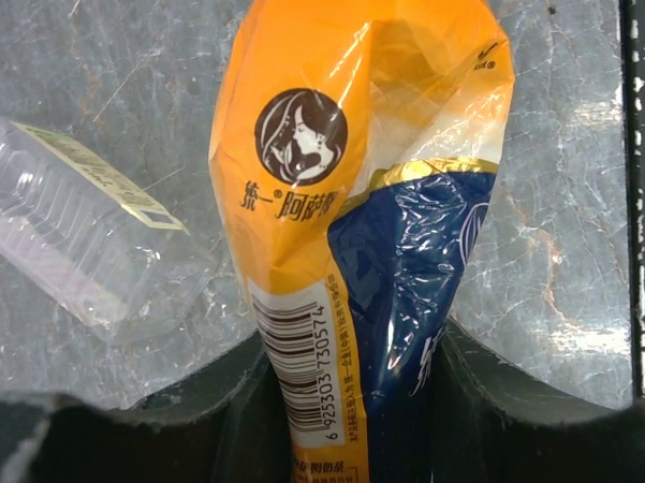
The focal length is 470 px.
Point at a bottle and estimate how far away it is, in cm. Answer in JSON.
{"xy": [93, 239], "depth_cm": 29.0}
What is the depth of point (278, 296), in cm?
7.2
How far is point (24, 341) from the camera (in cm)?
40.5
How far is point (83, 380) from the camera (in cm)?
39.2
